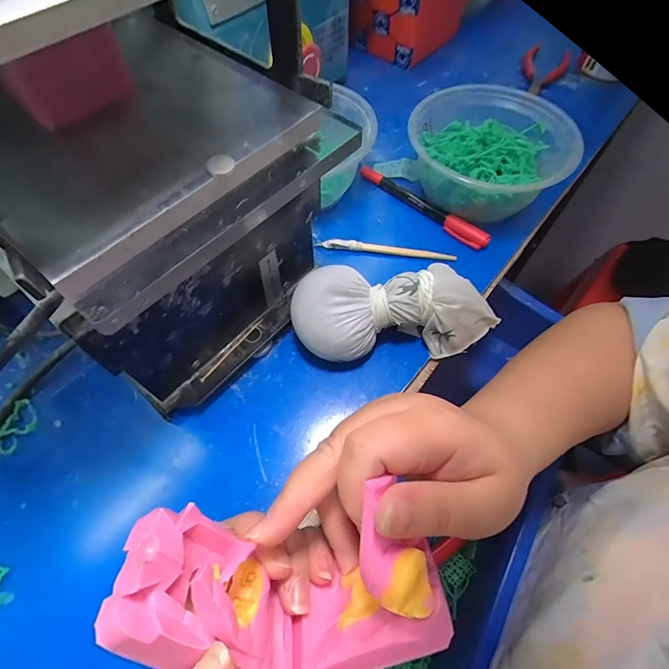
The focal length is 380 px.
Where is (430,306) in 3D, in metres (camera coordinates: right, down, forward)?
(0.065, -0.019, 0.260)

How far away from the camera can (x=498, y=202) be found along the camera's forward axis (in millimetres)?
309

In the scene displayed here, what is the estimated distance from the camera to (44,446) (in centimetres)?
25.3

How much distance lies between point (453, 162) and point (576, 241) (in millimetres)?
702

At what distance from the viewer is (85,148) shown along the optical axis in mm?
163

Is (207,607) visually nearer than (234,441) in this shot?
Yes

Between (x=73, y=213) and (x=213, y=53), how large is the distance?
119 mm

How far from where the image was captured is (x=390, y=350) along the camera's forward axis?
28.6 cm

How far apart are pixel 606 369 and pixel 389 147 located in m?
0.292

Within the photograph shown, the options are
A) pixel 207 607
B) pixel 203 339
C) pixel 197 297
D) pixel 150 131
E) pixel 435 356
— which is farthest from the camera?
pixel 435 356

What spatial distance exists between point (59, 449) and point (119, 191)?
7.61 inches

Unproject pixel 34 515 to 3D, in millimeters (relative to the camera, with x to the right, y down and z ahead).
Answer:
(-182, 110, 233)

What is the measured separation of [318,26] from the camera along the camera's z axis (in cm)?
36.8

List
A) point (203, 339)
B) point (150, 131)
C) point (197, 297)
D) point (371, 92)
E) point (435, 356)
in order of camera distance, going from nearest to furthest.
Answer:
point (150, 131)
point (197, 297)
point (203, 339)
point (435, 356)
point (371, 92)

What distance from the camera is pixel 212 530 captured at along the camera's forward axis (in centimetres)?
16.0

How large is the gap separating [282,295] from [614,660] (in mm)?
274

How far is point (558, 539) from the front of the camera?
275mm

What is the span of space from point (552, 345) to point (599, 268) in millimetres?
561

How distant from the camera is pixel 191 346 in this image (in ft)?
0.781

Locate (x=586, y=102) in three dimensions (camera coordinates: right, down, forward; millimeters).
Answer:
(281, -259, 428)

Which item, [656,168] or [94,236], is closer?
[94,236]

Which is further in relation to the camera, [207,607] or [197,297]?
[197,297]

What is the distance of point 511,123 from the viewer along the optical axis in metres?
0.336
